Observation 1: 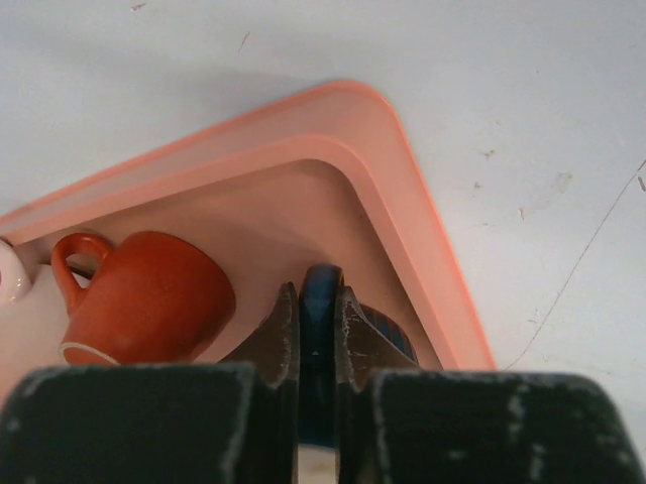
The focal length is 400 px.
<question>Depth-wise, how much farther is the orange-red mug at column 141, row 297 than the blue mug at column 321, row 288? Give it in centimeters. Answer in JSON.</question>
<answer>{"estimate_cm": 3.1}</answer>
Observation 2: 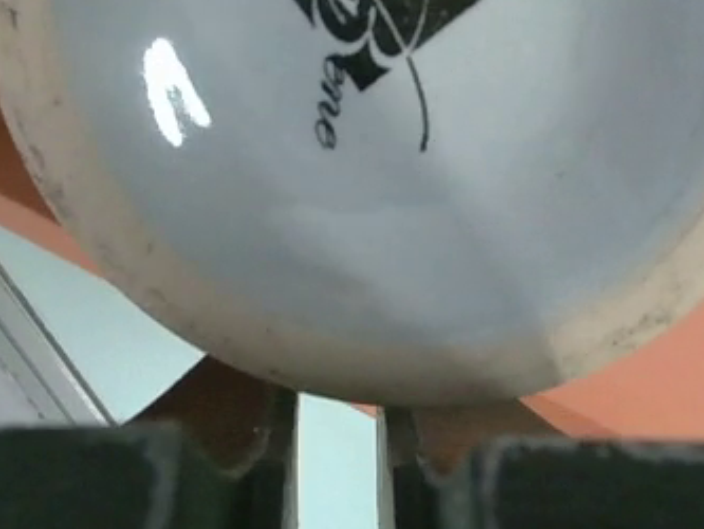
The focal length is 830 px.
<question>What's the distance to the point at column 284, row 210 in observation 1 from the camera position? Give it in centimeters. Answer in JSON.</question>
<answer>{"estimate_cm": 15.8}</answer>
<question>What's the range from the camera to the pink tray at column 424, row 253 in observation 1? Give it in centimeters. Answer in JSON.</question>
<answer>{"estimate_cm": 13.9}</answer>
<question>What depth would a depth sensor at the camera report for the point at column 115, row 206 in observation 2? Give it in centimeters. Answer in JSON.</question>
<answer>{"estimate_cm": 8.2}</answer>
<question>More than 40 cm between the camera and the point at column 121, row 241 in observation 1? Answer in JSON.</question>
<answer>{"estimate": false}</answer>
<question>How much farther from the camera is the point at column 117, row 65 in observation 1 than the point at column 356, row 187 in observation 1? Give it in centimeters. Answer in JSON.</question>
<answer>{"estimate_cm": 3.9}</answer>
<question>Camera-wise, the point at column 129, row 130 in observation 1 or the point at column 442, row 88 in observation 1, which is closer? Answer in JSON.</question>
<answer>{"estimate": "point at column 442, row 88 in observation 1"}</answer>
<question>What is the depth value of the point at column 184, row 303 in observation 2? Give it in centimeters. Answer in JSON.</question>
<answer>{"estimate_cm": 8.5}</answer>
